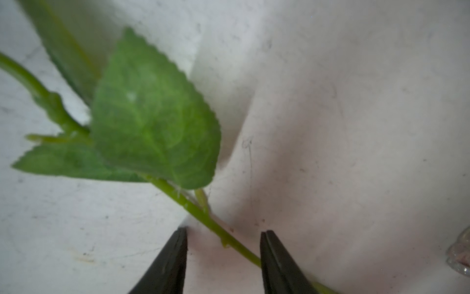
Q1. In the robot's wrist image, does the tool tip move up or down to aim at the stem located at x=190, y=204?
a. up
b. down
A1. a. up

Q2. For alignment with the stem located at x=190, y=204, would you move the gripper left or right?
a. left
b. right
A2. a. left

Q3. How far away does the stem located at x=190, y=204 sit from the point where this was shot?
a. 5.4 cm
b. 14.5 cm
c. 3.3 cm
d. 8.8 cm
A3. d. 8.8 cm

